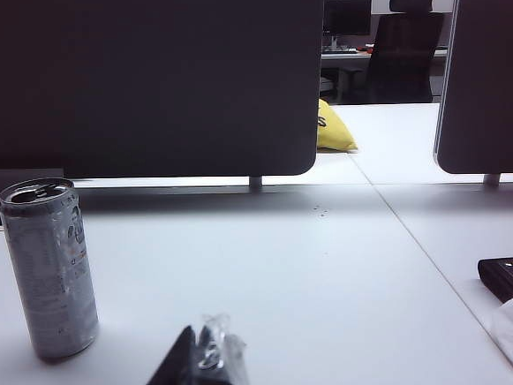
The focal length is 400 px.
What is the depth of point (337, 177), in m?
0.727
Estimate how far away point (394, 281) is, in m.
0.433
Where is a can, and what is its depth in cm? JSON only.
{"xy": [48, 267], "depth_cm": 30.3}
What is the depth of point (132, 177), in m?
0.688
